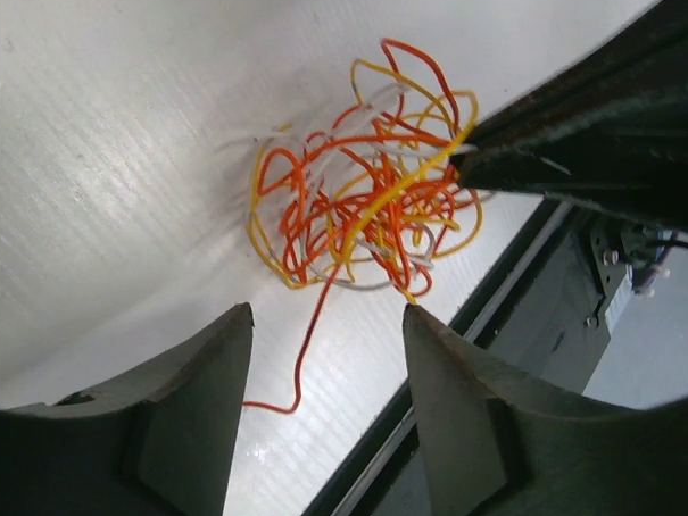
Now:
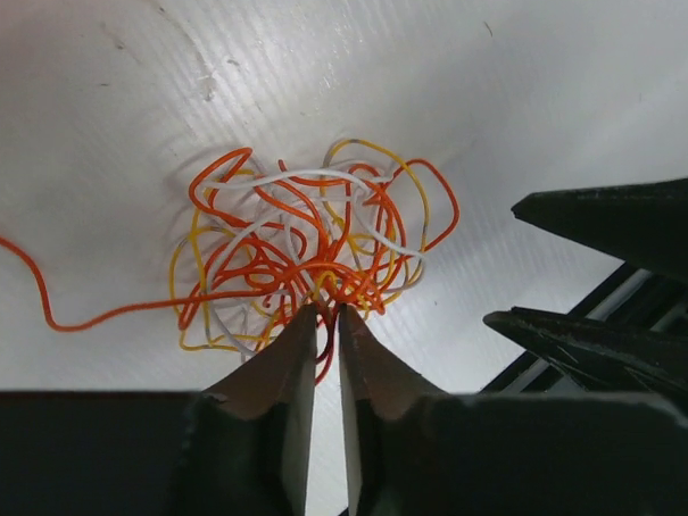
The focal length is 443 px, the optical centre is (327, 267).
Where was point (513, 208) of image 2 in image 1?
moved
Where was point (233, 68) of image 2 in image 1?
out of view
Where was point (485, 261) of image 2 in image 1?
hidden
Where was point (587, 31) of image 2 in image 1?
out of view
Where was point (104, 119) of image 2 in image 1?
out of view
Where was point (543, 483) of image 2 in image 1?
on the gripper
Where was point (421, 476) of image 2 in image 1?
on the gripper
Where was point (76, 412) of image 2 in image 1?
on the gripper
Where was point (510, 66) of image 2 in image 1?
out of view
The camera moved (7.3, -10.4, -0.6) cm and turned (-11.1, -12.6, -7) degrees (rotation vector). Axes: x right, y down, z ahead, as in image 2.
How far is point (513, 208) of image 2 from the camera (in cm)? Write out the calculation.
Same point in image 1: it moved, so can't triangulate
Estimated depth ~ 15.6 cm
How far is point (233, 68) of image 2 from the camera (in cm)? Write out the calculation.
Same point in image 1: out of view, so can't triangulate
Estimated depth ~ 14.6 cm
